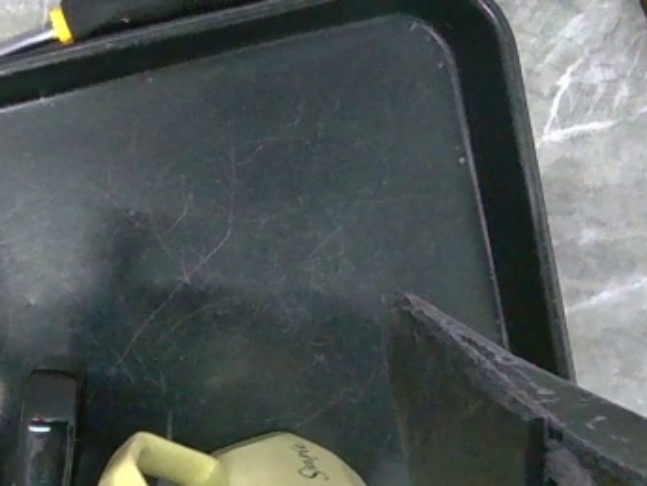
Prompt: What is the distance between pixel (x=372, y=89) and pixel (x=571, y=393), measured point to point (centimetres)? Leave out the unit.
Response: 23.5

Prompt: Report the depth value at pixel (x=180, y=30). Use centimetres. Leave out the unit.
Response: 28.1

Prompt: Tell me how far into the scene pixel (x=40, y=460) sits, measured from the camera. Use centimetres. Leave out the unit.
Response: 21.8

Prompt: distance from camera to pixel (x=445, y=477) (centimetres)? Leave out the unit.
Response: 11.9

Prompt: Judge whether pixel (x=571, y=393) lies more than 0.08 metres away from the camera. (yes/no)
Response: yes

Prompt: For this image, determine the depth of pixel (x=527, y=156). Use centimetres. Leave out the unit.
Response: 31.8

